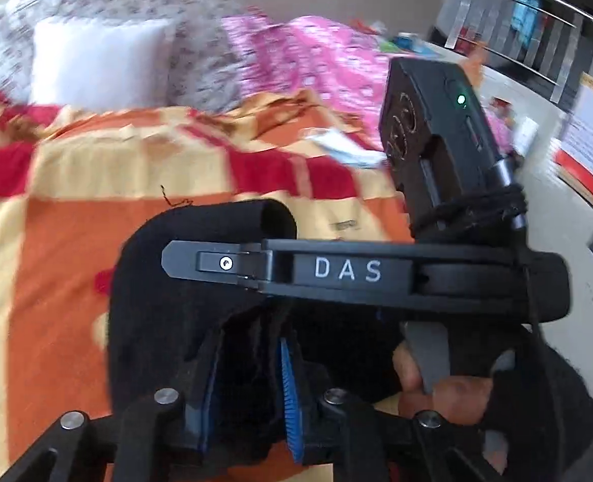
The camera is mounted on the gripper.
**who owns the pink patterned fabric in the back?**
i can't tell who owns it from the photo.

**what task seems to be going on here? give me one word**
folding

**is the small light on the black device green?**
yes, the little light on it is glowing green.

**Could you estimate how far the white pillow at x=101, y=60 is from the camera? Report lengths in inches. Answer in a sentence.**
The photo places the white pillow at x=101, y=60 at a depth of 23.0 inches.

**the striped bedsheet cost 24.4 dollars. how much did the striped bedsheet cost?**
it cost 24.4 dollars.

